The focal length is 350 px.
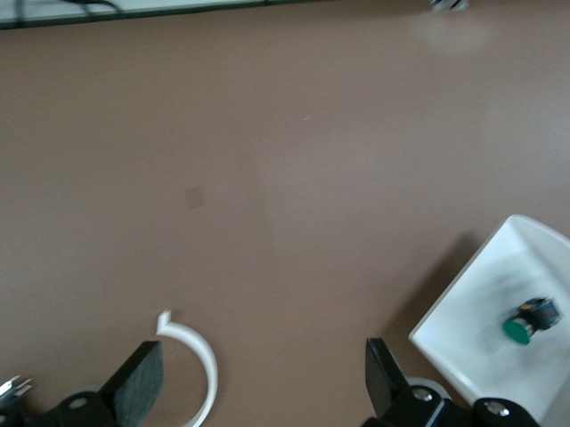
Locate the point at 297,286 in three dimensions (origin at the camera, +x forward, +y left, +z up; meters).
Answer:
(0.526, -0.015, -0.106)

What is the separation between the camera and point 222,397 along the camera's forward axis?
0.491m

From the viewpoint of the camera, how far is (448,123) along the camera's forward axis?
604 mm

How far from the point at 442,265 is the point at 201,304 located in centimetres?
39.6

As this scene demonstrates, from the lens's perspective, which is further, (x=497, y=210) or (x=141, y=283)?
(x=497, y=210)

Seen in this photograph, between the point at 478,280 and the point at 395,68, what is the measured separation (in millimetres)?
386

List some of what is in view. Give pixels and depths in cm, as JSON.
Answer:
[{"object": "button", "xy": [525, 325], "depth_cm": 55.0}]

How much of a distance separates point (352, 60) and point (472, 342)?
510 mm

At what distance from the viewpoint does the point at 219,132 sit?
519mm

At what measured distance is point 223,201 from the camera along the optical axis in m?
0.513

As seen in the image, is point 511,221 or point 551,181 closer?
point 511,221

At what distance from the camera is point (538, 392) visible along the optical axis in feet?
1.857

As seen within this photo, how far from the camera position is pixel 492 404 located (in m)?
0.097

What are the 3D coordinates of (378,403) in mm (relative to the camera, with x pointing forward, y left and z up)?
(127, -34, -69)

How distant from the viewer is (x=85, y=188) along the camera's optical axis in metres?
0.475

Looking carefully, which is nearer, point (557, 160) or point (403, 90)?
point (403, 90)

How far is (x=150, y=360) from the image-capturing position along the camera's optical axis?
0.450ft

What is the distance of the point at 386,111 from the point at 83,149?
47.0cm
